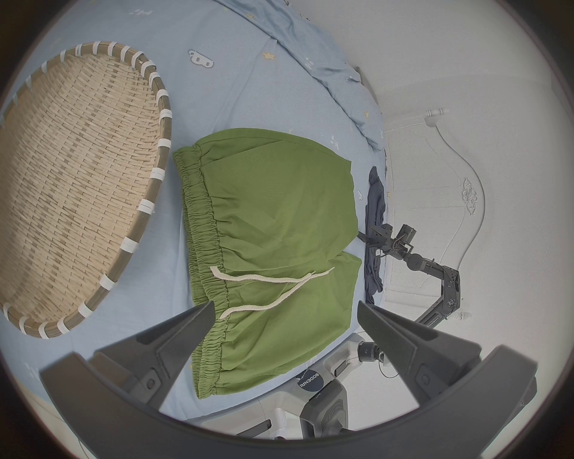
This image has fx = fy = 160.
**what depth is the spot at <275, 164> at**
about 24.1 centimetres

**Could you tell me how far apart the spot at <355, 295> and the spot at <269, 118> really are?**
about 62.4 centimetres

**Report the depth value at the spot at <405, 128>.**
about 88.6 centimetres

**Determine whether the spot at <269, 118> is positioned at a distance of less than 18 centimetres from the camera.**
no

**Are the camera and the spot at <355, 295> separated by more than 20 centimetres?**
yes

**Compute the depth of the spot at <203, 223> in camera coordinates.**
about 16.5 centimetres

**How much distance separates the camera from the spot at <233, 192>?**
about 18.9 centimetres

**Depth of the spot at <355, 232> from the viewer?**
about 48.9 centimetres

